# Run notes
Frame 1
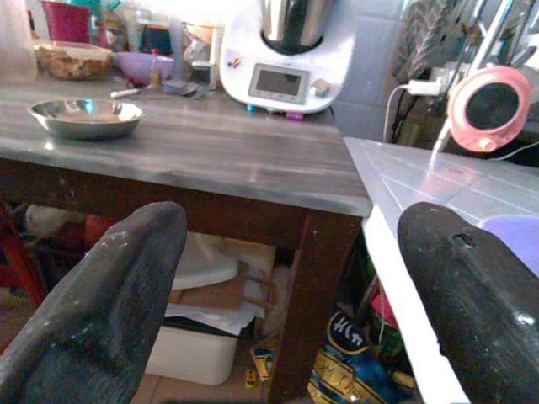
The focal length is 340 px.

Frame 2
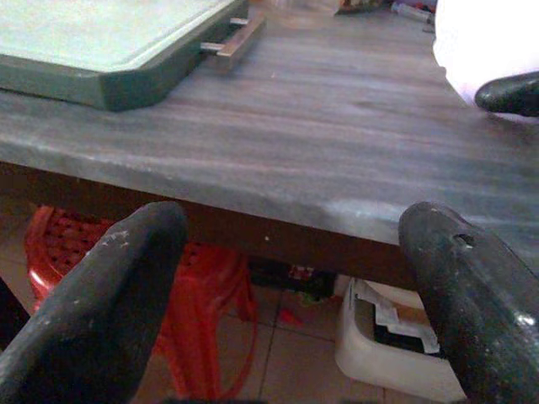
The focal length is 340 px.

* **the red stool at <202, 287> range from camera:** 16 in
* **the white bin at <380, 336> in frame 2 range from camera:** 26 in
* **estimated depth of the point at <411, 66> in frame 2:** 13 in
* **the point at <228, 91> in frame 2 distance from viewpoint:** 9 in
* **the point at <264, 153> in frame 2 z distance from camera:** 7 in
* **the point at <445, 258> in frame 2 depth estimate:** 3 in
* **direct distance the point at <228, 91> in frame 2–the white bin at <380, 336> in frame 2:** 23 in
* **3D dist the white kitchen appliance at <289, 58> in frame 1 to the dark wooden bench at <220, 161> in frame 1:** 17 in
